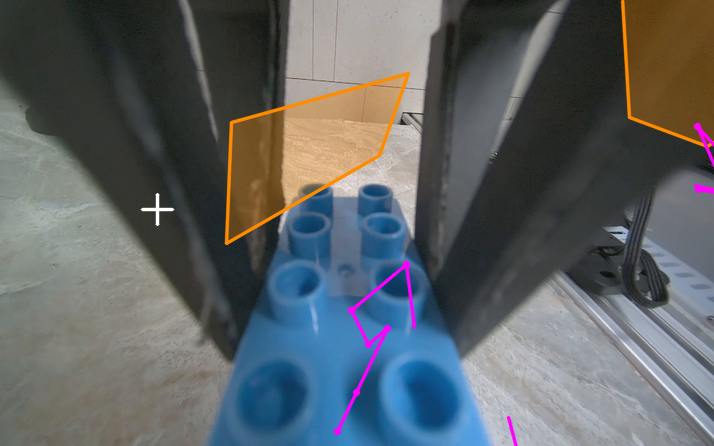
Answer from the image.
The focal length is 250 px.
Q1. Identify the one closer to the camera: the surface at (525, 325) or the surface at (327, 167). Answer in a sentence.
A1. Between the surface at (525, 325) and the surface at (327, 167), the lens is nearest to the surface at (525, 325).

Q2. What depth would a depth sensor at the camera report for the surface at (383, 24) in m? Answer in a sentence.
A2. The depth of the surface at (383, 24) is 0.429 m.

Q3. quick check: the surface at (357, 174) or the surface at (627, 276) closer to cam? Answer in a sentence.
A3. The nearer to the camera, of the surface at (357, 174) and the surface at (627, 276), is the surface at (627, 276).

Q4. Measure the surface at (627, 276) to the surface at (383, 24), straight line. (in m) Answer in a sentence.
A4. Measured in 3D, the distance from the surface at (627, 276) to the surface at (383, 24) is 0.464 m.

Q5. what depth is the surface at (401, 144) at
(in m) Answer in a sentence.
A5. The surface at (401, 144) has a depth from the camera of 0.374 m.

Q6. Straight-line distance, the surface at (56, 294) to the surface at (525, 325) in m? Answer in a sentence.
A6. A straight line from the surface at (56, 294) to the surface at (525, 325) would be 0.257 m long.

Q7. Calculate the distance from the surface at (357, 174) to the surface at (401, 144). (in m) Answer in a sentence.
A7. The 3D distance between the surface at (357, 174) and the surface at (401, 144) comes to 0.122 m.

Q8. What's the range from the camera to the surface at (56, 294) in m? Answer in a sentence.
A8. From where the picture was taken, the surface at (56, 294) is about 0.129 m away.

